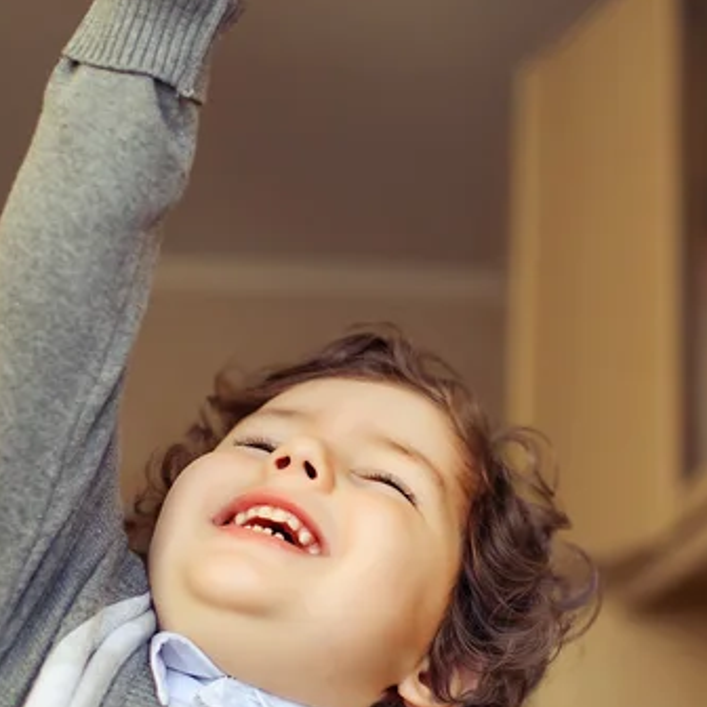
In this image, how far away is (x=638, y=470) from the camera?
178cm

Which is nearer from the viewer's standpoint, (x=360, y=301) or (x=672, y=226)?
(x=672, y=226)

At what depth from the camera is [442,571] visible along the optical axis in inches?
30.6

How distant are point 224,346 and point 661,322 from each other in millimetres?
1425

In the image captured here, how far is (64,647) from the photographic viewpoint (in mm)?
700

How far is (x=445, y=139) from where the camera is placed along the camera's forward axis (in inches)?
97.8

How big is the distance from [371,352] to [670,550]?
0.94m

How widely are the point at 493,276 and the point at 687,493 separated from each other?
4.57 ft

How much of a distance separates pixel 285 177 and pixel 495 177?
361 mm

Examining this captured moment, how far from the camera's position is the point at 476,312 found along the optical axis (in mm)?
3040

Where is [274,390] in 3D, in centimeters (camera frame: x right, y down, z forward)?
(-5, 2, 92)

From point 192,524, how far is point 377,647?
0.11 m

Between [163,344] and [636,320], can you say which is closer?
[636,320]

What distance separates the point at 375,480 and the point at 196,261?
90.8 inches

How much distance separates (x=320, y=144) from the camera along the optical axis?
250 centimetres

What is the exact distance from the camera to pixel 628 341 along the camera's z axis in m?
1.83

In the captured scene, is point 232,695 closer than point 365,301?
Yes

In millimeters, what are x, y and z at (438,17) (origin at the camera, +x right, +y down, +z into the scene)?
(118, -463, 2132)

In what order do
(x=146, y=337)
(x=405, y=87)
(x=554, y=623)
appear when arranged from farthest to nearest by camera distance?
(x=146, y=337) > (x=405, y=87) > (x=554, y=623)

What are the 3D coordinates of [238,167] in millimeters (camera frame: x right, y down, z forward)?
(-195, -316, 2600)

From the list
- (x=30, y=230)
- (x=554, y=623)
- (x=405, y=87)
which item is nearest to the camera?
(x=30, y=230)

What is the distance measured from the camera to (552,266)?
2.04 m

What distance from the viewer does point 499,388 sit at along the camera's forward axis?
9.76ft
